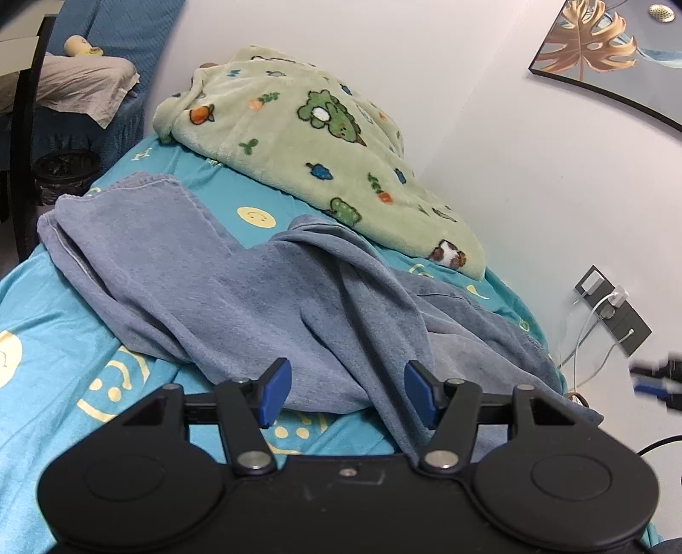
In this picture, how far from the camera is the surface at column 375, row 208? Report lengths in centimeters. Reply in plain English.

It's 66.8 centimetres away.

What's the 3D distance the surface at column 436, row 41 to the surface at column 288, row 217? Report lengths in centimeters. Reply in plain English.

111.1 centimetres

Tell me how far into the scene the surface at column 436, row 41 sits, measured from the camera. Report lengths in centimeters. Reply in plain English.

97.5 centimetres or so.

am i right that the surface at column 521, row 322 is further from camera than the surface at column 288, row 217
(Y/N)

Y

